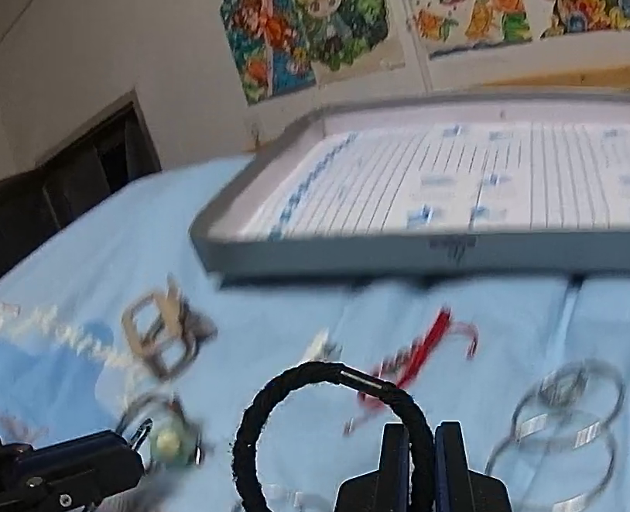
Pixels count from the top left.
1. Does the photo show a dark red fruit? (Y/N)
N.
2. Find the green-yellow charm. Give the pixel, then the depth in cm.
<169, 441>, 20.7 cm
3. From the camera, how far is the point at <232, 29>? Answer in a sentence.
The camera is separated from the point at <232, 29> by 129.0 cm.
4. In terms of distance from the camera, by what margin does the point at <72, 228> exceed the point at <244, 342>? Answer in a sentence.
The point at <72, 228> is farther from the camera than the point at <244, 342> by 27.5 cm.
